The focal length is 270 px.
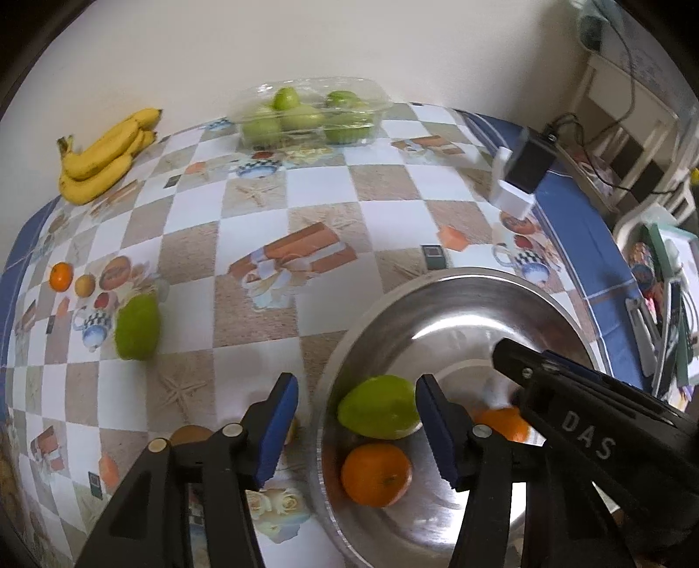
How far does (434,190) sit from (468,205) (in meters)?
0.04

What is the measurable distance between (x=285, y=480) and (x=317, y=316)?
117 millimetres

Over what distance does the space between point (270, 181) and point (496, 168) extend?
0.879 ft

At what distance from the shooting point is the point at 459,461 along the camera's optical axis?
0.210 feet

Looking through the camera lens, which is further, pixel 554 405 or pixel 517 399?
pixel 517 399

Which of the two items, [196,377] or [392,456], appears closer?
[392,456]

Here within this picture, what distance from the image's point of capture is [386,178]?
26.0 centimetres

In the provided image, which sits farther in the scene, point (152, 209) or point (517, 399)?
point (152, 209)

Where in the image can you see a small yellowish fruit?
[84, 284]

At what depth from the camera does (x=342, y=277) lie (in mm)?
205

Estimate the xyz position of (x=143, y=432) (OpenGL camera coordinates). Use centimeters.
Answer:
(-16.2, -9.6, -14.2)

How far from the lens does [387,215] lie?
0.772ft

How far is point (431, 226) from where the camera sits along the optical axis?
23.4cm

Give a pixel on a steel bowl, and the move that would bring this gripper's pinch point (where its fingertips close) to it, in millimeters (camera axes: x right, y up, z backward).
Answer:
(545, 306), offset (154, 36, -46)

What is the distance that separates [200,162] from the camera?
263 mm

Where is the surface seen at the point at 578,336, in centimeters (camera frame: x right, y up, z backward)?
(18.4, -2.3, -16.3)

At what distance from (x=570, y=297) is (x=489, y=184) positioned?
0.545ft

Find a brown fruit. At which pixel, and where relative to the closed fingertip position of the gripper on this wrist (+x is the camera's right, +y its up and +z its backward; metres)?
(189, 434), offset (-0.116, -0.055, -0.018)

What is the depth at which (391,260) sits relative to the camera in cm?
21.4

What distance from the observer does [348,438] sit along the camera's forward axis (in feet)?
0.48

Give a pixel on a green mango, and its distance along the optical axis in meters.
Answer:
(377,413), 0.137 meters

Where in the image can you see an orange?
[375,473]
